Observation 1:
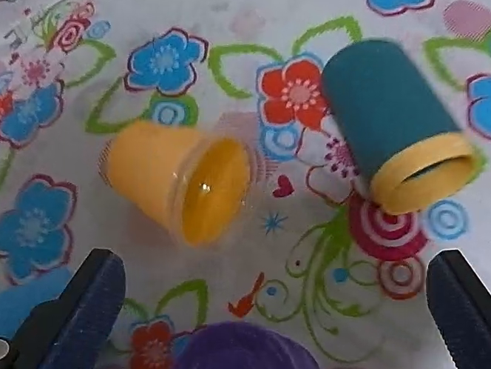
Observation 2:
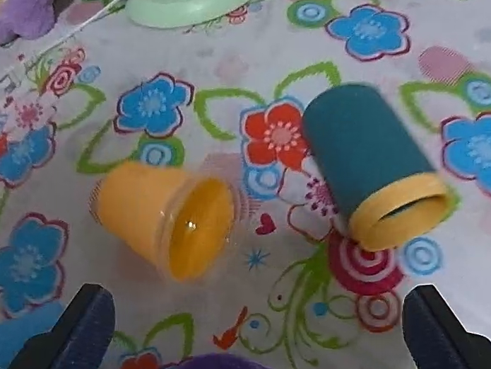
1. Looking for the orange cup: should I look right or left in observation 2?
left
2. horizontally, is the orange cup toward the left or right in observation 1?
left
